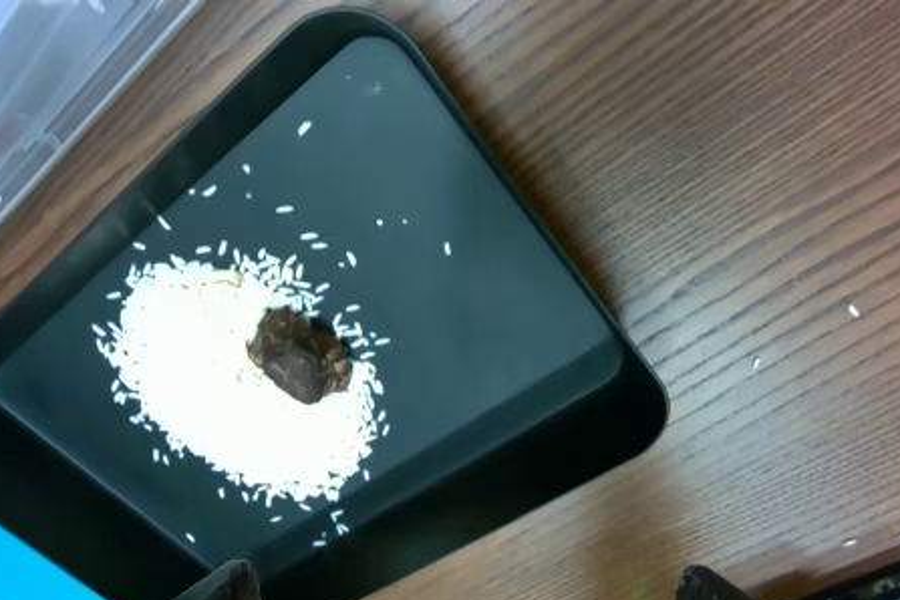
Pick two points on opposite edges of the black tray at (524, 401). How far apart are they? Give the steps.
Physical size ~ 19.9 cm
Edges: (114, 201), (453, 549)
Size in the image = sqrt((453 - 114)**2 + (549 - 201)**2) = 486 px
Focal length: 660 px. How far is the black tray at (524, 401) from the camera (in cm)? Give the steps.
Depth = focal length * physical size / size in the image = 660 * 19.9 / 486 = 27.0 cm
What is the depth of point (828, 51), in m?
0.214
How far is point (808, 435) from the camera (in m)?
0.291
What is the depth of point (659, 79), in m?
0.221
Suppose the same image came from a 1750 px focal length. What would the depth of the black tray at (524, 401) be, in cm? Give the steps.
Depth = focal length * physical size / size in the image = 1750 * 19.9 / 486 = 71.7 cm
